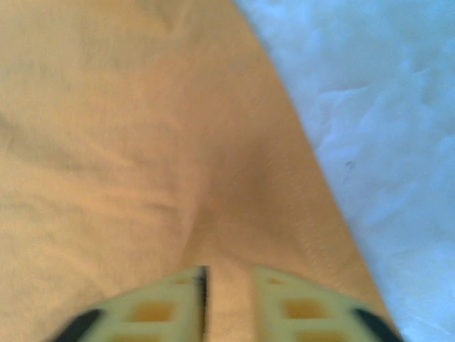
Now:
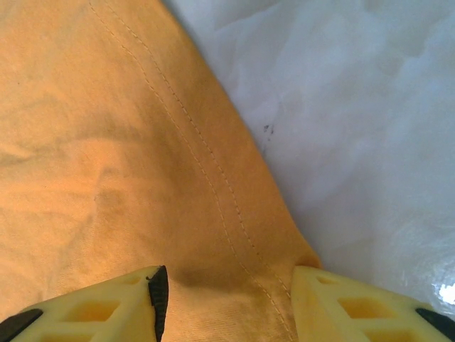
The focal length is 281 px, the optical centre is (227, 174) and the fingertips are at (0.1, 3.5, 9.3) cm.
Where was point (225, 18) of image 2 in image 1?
[327, 87]
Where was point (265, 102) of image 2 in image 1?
[349, 147]
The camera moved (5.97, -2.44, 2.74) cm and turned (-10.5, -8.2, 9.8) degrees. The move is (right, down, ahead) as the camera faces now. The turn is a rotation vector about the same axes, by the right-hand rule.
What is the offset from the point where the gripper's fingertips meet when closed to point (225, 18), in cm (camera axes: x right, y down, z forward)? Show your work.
In image 1: (327, 87)
Lens distortion: small
Corrected for the turn = (327, 87) rotated by (10.5, 8.2, -9.8) degrees = (362, -4)
Disparity in x = 362 - 225 = 137 px
Pixels from centre = 362 - 227 = 135 px
Depth = (focal length * move right - pixels from centre * move ahead) / disparity = (281 * 5.97 - 135 * 2.74) / 137 = (1677.57 - 369.9) / 137 = 1307.67 / 137 = 9.5 cm
Right of the camera = (x - centre x) * depth / focal length = (225 - 227) * 9.5 / 281 = -0.1 cm
Down from the camera = (y - centre y) * depth / focal length = (18 - 174) * 9.5 / 281 = -5.3 cm
From the fingertips = (right, down, depth) - fingertips = (-0.1, -5.3, 9.5) - (0.1, 3.5, 9.3) = (-0.2, -8.8, 0.2) cm
Between the fingers? no
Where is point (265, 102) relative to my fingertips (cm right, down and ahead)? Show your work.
In image 1: (349, 147)
Lens distortion: small
Corrected for the turn = (349, 147) rotated by (10.5, 8.2, -9.8) degrees = (395, 62)
Disparity in x = 395 - 265 = 130 px
Pixels from centre = 395 - 227 = 168 px
Depth = (focal length * move right - pixels from centre * move ahead) / disparity = (281 * 5.97 - 168 * 2.74) / 130 = (1677.57 - 460.32) / 130 = 1217.25 / 130 = 9.4 cm
Right of the camera = (x - centre x) * depth / focal length = (265 - 227) * 9.4 / 281 = 1.3 cm
Down from the camera = (y - centre y) * depth / focal length = (102 - 174) * 9.4 / 281 = -2.4 cm
From the fingertips = (right, down, depth) - fingertips = (1.3, -2.4, 9.4) - (0.1, 3.5, 9.3) = (1.2, -5.9, 0.1) cm
Between the fingers? no
